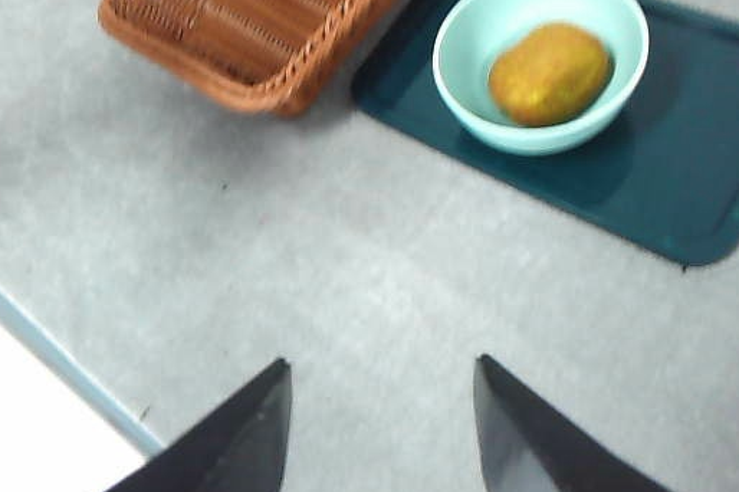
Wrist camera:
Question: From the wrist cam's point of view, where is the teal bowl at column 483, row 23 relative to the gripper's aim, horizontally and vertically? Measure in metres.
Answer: 0.066 m right, then 0.041 m up

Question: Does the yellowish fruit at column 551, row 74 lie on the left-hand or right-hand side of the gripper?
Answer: Right

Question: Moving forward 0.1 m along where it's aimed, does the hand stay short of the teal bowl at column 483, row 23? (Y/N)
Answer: Y

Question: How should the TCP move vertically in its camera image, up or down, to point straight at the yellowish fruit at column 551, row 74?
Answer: Up

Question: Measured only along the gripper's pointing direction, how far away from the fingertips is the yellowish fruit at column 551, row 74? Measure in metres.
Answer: 0.276 m

